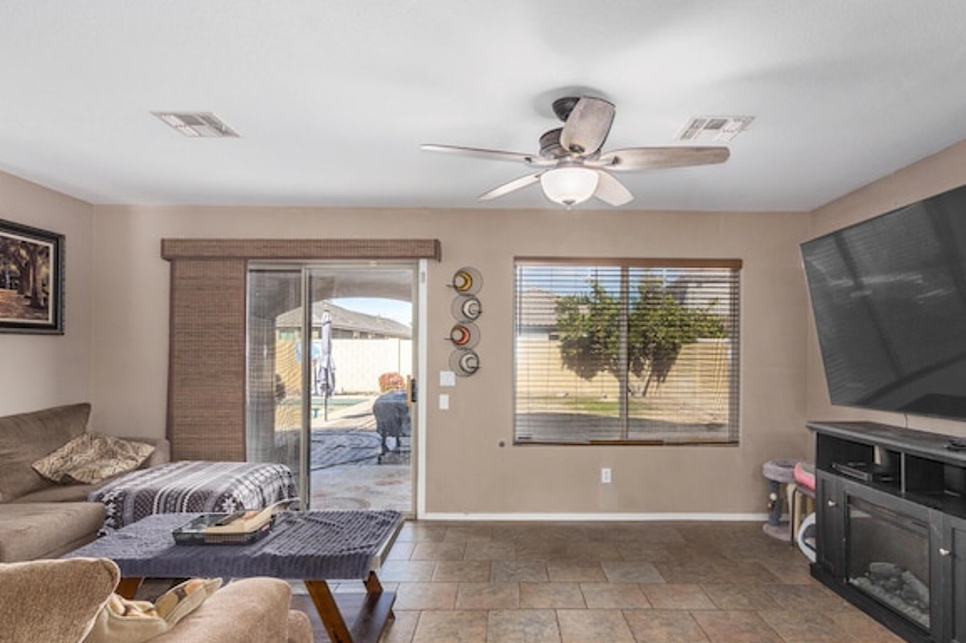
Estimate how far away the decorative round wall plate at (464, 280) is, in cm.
458.0
